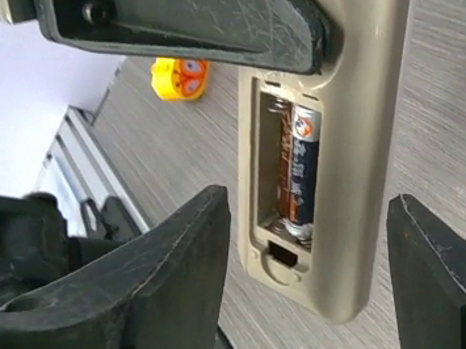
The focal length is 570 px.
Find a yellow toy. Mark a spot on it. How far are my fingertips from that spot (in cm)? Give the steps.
Where the fingertips would meet: at (306, 201), depth ≈ 14.9 cm
Yellow toy: at (177, 72), depth ≈ 52.0 cm
Forward = object depth − fingertip depth = 52.0 − 14.9 = 37.1 cm
Right of the fingertips ≈ -12.6 cm
Down from the fingertips ≈ -7.6 cm
Distance = √(forward² + right² + down²) = √(37.1² + (-12.6)² + (-7.6)²) = 39.9 cm
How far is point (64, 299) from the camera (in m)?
0.074
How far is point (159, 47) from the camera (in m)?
0.149
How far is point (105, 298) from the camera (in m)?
0.076
